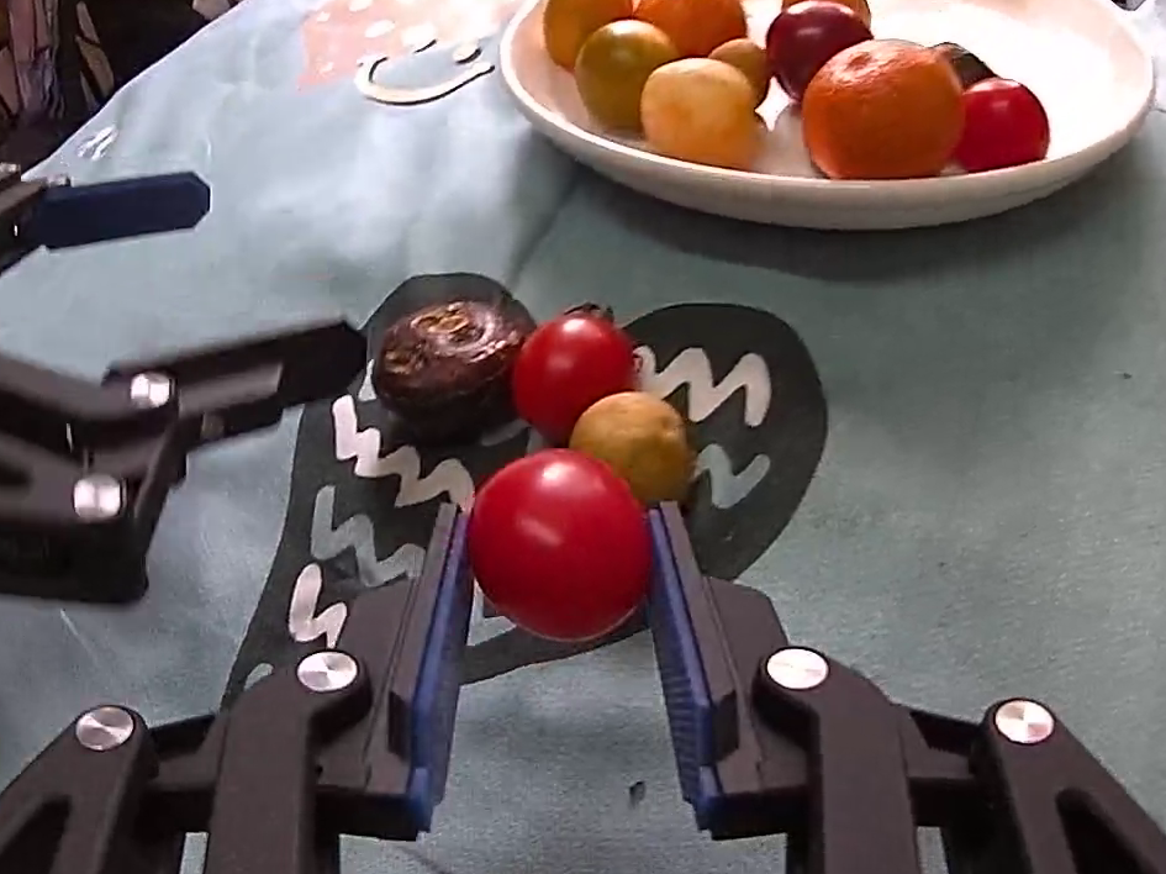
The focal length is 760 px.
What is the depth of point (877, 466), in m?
0.161
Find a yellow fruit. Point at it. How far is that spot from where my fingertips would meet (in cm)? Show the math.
Where the fingertips would meet: pixel (571, 544), depth ~ 12.9 cm
Yellow fruit: pixel (638, 435), depth ~ 15.8 cm
Ahead = object depth - fingertip depth = 15.8 - 12.9 = 2.9 cm
Right of the fingertips ~ 1.4 cm
Down from the fingertips ~ -1.6 cm
Distance = sqrt(ahead**2 + right**2 + down**2) = sqrt(2.9**2 + 1.4**2 + (-1.6)**2) = 3.6 cm
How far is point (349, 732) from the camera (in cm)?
7.1
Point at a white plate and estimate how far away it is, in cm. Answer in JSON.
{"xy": [1043, 27], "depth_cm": 26.5}
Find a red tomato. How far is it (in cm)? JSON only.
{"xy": [557, 541], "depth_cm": 10.6}
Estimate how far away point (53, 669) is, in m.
0.164
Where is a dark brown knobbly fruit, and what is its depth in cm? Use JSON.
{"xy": [447, 357], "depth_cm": 18.8}
